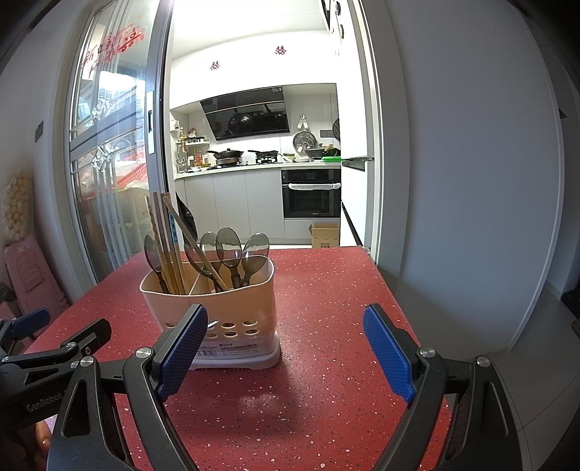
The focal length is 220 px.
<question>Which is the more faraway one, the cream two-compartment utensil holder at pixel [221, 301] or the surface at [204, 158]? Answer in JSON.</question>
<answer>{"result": "surface at [204, 158]"}</answer>
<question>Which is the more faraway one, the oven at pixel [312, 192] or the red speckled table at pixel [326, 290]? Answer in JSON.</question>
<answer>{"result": "oven"}</answer>
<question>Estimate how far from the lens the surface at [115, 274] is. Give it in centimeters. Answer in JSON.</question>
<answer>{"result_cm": 52.8}</answer>
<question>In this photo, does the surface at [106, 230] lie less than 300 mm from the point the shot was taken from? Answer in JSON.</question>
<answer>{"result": false}</answer>
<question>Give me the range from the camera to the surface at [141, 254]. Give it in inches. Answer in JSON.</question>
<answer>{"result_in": 26.5}</answer>
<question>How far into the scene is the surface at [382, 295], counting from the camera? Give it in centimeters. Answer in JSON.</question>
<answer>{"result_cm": 39.3}</answer>
